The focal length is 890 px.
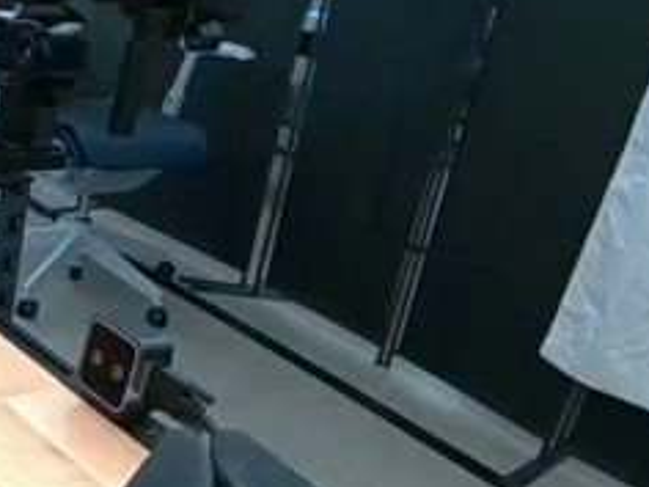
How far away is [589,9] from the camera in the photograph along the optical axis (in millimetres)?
2293

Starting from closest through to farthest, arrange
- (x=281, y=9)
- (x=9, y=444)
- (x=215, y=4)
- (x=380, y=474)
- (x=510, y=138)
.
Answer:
1. (x=9, y=444)
2. (x=215, y=4)
3. (x=380, y=474)
4. (x=510, y=138)
5. (x=281, y=9)

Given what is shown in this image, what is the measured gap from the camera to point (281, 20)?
2.876 metres

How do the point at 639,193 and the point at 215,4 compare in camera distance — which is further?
the point at 639,193

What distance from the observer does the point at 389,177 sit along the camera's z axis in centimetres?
267.1

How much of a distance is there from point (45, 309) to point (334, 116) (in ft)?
3.407

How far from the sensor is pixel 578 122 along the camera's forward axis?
2321mm

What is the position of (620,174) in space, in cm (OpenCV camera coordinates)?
(65.3, -15.1, 224.6)

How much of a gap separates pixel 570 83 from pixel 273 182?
0.970 m

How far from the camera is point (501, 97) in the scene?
243.7 cm

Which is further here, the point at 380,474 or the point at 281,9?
the point at 281,9

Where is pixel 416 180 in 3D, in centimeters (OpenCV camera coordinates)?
(23.7, -17.1, 261.2)

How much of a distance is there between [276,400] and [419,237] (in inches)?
25.05

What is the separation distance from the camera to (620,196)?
7.360 ft

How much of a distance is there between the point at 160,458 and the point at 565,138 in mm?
2336

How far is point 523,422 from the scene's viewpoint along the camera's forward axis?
96.39 inches

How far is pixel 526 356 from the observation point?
7.982 feet

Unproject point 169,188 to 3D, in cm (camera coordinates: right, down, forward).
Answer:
(-56.8, -19.9, 320.9)

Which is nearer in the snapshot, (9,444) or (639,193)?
(9,444)

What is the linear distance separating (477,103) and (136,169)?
0.926m

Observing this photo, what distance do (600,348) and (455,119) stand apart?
69.7cm

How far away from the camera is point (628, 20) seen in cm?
224.3

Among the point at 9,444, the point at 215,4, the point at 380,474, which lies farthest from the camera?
the point at 380,474
